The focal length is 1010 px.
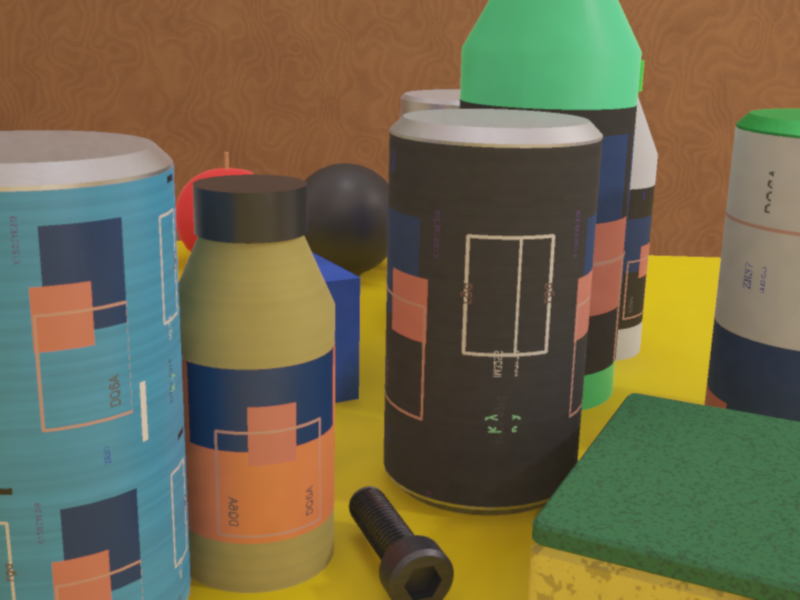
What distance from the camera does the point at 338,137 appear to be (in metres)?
0.913

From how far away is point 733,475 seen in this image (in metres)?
0.271

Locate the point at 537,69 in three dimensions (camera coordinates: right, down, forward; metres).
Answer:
(0.050, -0.084, 0.365)

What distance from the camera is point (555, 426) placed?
0.314m

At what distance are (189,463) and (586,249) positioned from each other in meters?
0.133

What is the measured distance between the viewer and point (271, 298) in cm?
25.6

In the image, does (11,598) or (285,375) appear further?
(285,375)

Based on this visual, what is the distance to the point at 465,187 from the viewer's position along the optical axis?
11.33 inches

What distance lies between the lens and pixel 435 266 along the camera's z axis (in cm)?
29.8

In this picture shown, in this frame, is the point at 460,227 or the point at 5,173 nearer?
the point at 5,173

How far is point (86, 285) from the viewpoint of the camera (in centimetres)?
21.2

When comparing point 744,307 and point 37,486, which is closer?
point 37,486

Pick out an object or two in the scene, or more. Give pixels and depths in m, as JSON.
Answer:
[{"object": "bolt", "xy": [401, 550], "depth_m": 0.264}, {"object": "ball", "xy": [348, 216], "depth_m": 0.565}]

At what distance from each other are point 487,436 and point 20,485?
14.1 centimetres

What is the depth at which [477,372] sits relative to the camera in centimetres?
30.2

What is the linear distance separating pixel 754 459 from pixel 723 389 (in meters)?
0.081

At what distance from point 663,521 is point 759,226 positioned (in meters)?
0.132

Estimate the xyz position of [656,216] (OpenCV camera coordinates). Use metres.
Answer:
(0.235, -0.076, 0.920)
